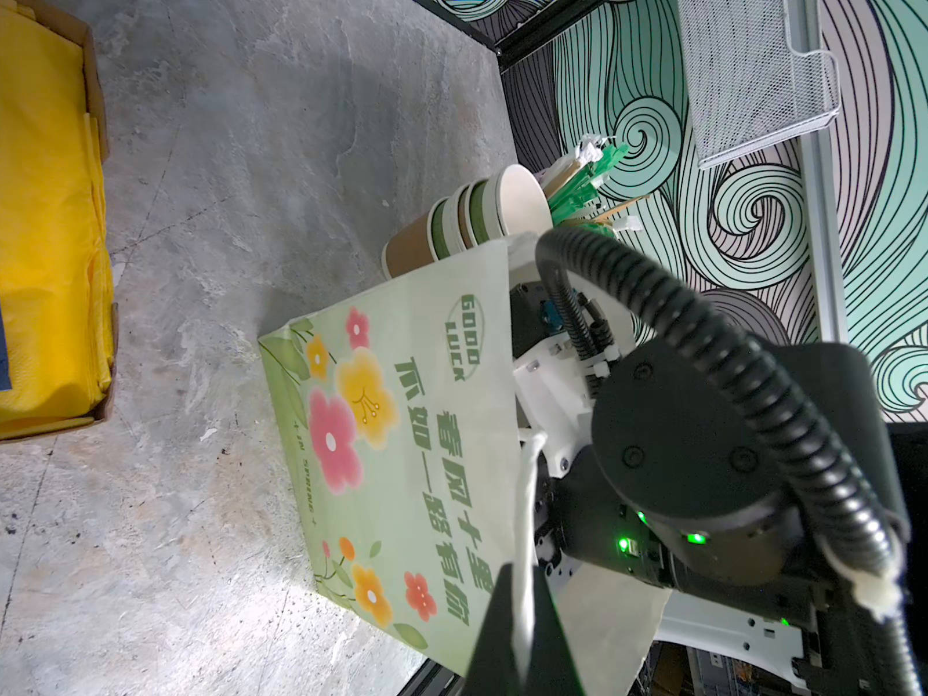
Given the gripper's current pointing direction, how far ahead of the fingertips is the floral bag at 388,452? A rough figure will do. 11 centimeters or so.
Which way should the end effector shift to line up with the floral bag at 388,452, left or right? From what I can see, left.
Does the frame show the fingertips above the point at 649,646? Yes.
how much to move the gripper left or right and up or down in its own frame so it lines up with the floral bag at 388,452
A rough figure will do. It's 7 centimeters to the left and 5 centimeters down in the gripper's frame.
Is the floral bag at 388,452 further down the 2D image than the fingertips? No.
